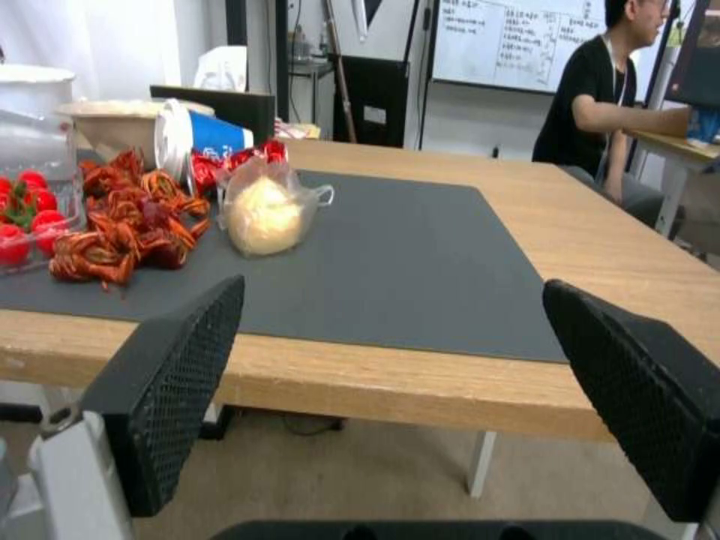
[request] Need to know if the dark mat at (x=391, y=263) is further from the camera than the spot at (x=448, y=459).
(1) No (2) Yes
[reply] 1
[request] What distance is there between the spot at (x=487, y=460) and the spot at (x=394, y=64)?
(1) 1306 mm (2) 2166 mm
[reply] 2
[request] Find the distance between the spot at (x=394, y=64) and the camera.
(1) 1295 mm (2) 2567 mm (3) 1823 mm (4) 920 mm
[reply] 2
[request] Quick one: depth of the spot at (x=70, y=126)?
(1) 474 mm (2) 987 mm (3) 2055 mm
[reply] 1
